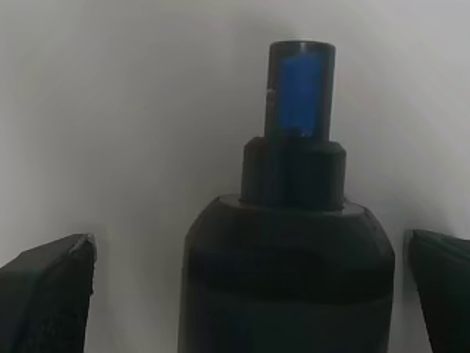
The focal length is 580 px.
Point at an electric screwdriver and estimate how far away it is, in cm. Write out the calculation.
Position in the image: (282, 344)
Endpoints: (180, 292), (391, 304)
Size in the image = sqrt((391 - 180)**2 + (304 - 292)**2) = 211 px
Real size ~ 3.1 cm
Depth = focal length * real size / size in the image = 580 * 3.1 / 211 = 8.5 cm
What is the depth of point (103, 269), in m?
0.11
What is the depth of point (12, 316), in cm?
7.1
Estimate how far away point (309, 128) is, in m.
0.09
